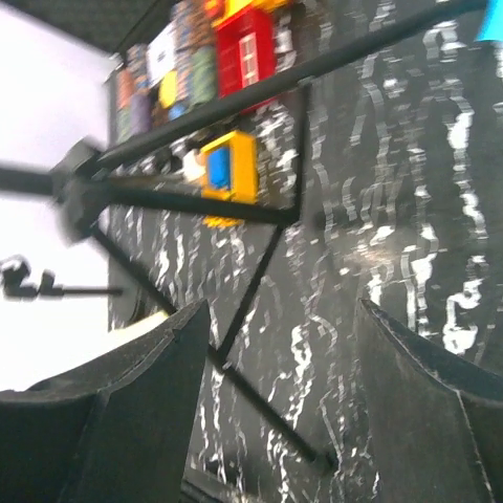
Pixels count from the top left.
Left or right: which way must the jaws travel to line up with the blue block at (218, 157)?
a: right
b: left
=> b
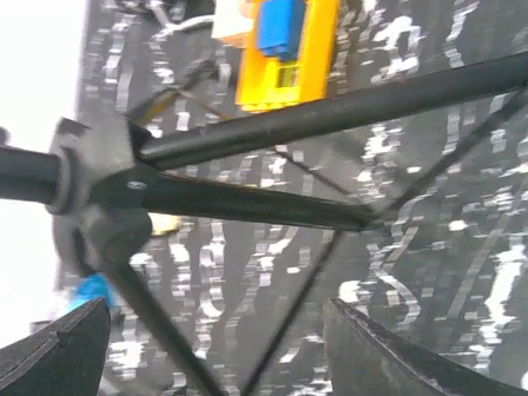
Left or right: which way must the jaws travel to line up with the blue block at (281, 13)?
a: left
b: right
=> b
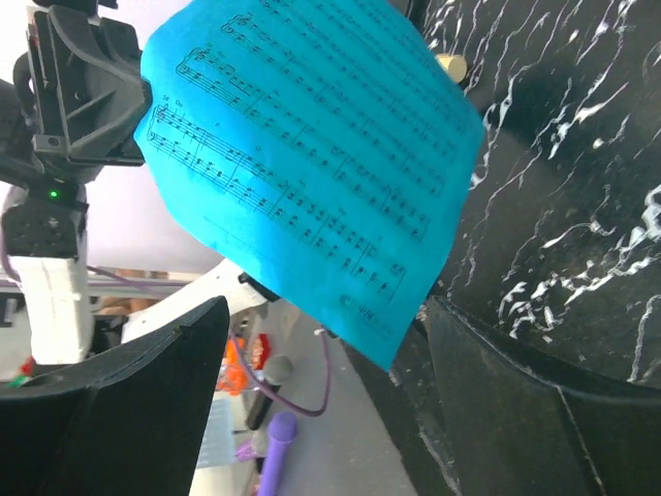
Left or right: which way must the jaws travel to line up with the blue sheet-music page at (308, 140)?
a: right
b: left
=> b
